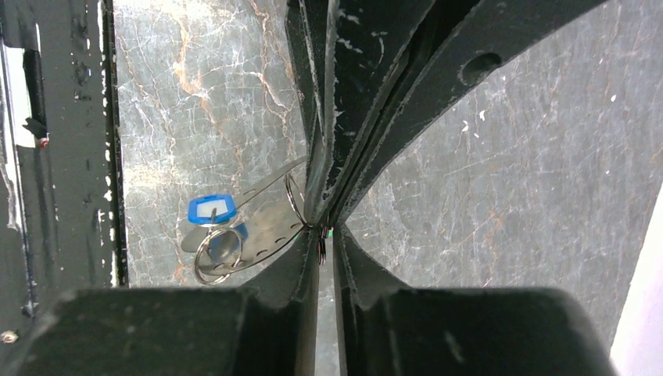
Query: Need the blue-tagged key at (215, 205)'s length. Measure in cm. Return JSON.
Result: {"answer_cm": 4.0}
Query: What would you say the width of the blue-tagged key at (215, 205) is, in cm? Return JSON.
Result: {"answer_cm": 2.6}
